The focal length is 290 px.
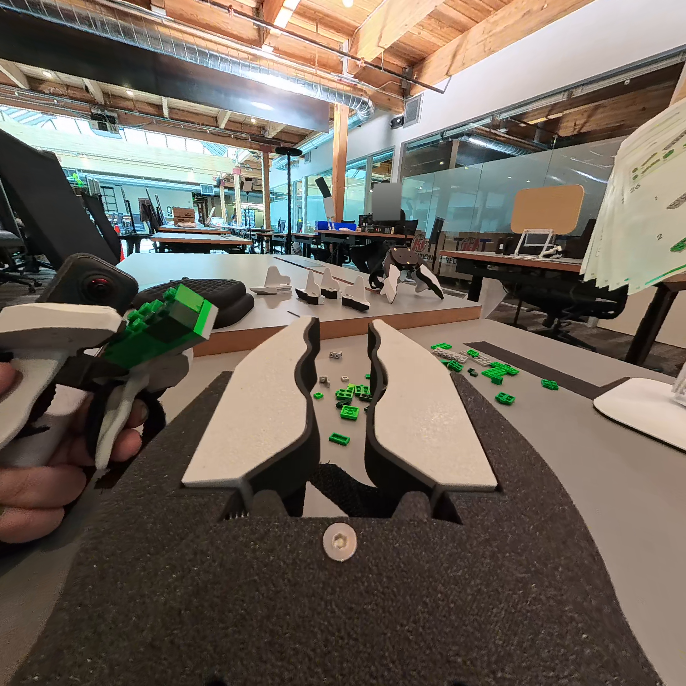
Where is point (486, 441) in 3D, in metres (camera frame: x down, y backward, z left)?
(0.024, -0.072, -0.036)

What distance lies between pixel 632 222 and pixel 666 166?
0.057m

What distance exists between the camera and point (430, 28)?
3874 millimetres

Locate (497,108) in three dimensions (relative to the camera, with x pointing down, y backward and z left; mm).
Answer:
(-3086, -3780, -2025)

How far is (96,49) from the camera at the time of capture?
11.176 ft

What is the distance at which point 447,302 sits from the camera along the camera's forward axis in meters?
0.644

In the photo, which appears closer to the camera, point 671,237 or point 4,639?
point 4,639

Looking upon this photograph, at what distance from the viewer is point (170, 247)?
2.441 metres

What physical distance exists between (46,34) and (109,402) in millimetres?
5624

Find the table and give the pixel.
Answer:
[556, 464]

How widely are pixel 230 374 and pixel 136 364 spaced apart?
0.199ft

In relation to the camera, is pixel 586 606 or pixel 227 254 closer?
pixel 586 606

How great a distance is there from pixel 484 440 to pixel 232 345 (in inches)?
14.72

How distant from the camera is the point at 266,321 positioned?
43.7 cm

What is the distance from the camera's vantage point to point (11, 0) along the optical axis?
2716mm

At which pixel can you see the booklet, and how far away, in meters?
(646, 222), 0.280 meters

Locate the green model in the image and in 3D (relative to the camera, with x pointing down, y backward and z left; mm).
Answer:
[167,323], at (-7, -102, 62)

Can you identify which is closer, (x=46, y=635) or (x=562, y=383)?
(x=46, y=635)

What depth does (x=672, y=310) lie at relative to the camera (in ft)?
8.623

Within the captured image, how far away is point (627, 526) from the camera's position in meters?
0.182
